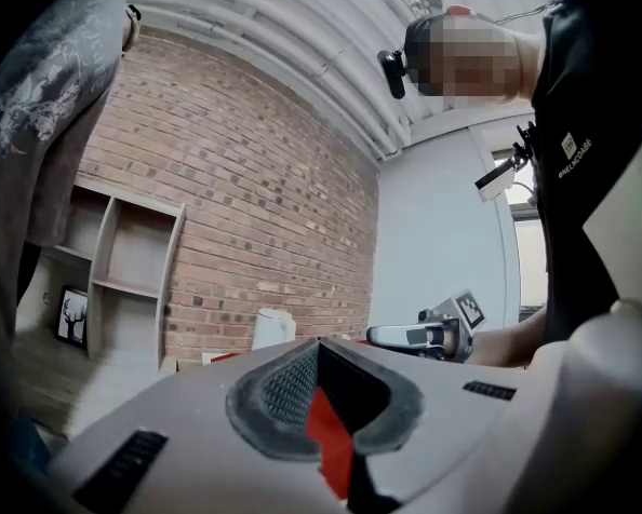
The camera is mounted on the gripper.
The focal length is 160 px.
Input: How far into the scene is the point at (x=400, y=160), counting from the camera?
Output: 60.6 inches.
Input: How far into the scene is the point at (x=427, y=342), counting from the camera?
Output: 7.1 inches.
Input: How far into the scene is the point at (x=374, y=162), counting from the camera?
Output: 65.3 inches.
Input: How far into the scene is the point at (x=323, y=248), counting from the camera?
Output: 41.8 inches.
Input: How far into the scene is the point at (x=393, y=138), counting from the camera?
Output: 52.0 inches.
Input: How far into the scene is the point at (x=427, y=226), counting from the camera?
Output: 48.0 inches.
